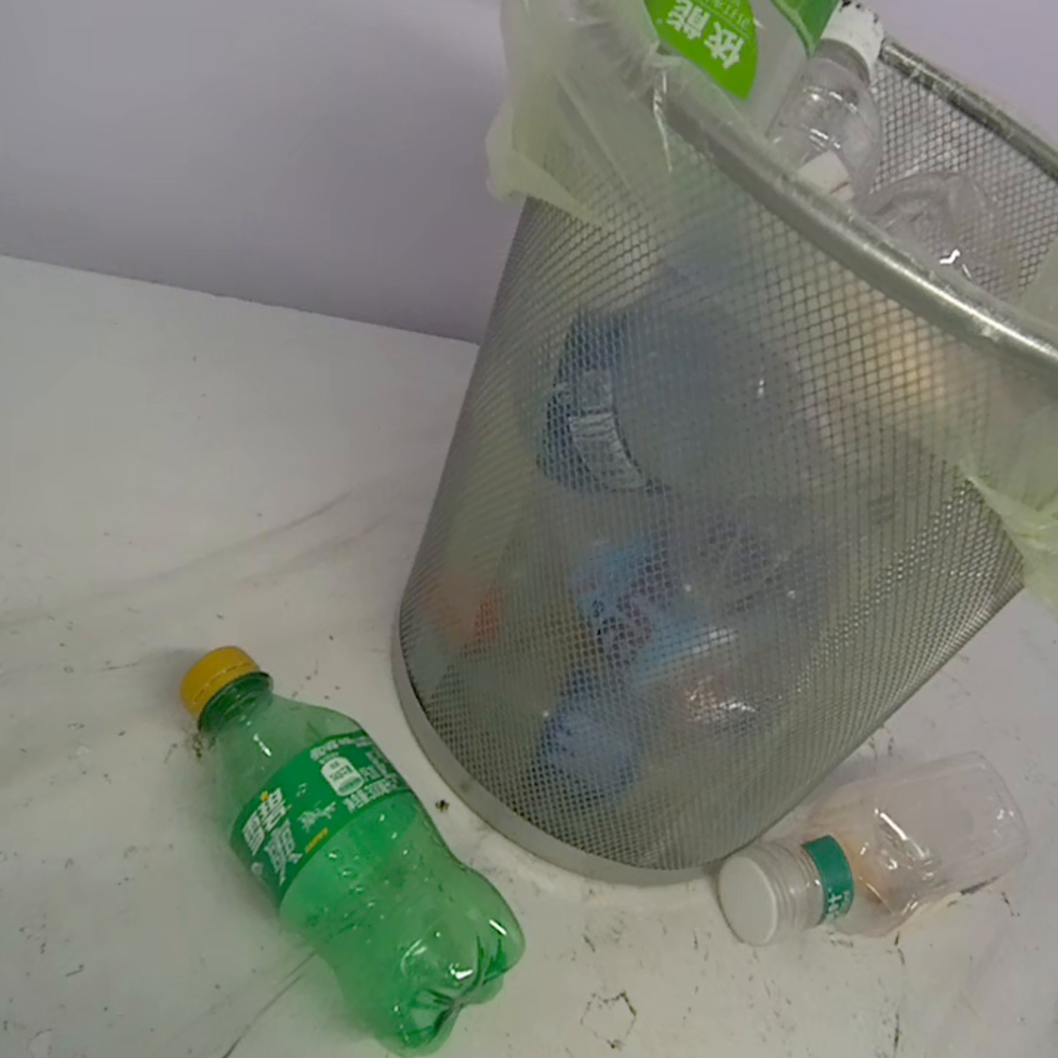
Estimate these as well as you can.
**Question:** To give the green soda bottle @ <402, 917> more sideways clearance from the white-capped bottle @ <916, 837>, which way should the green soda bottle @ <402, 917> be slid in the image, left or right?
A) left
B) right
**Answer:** A) left

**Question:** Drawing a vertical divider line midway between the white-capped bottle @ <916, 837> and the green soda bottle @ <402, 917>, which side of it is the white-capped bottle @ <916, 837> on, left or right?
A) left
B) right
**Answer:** B) right

